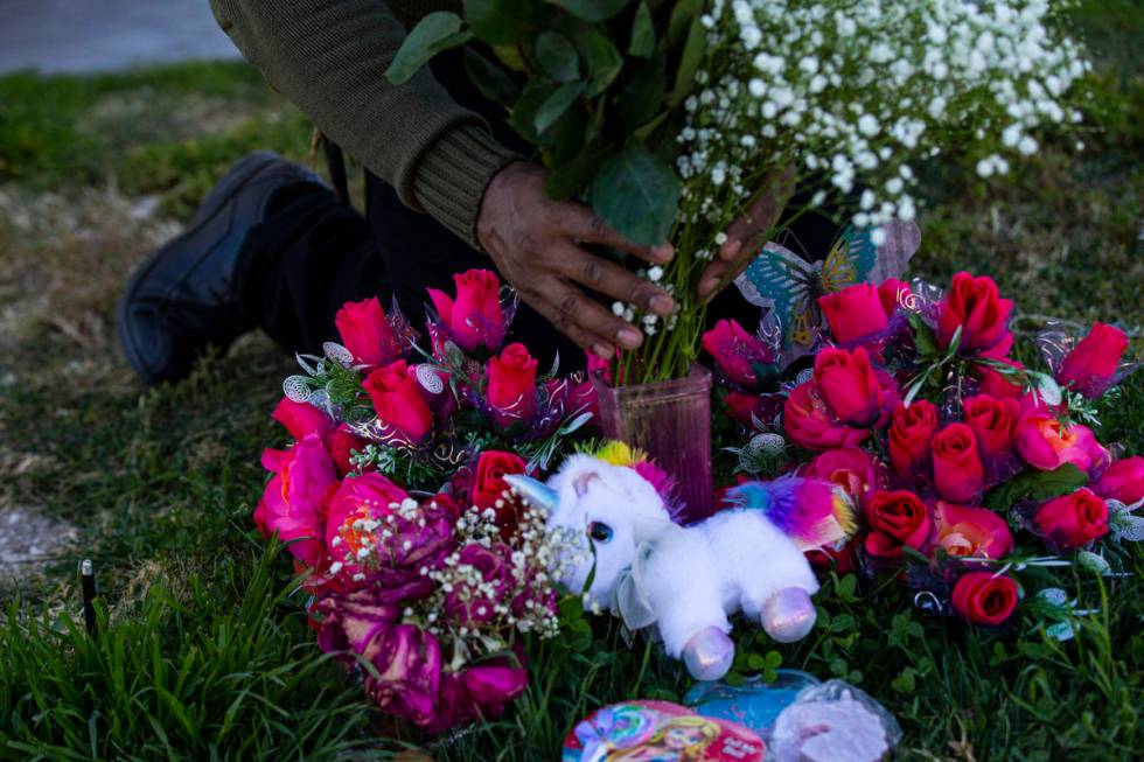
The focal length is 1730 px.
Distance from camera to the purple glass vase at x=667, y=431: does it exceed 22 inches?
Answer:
yes
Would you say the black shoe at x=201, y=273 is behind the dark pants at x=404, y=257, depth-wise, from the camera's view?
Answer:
yes
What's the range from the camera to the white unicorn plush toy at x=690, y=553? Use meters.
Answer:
1.117 meters
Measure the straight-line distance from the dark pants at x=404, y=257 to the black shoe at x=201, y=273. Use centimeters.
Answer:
35.0 centimeters
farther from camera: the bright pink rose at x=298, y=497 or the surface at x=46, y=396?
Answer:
the surface at x=46, y=396
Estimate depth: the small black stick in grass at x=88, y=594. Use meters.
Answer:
1.180 meters
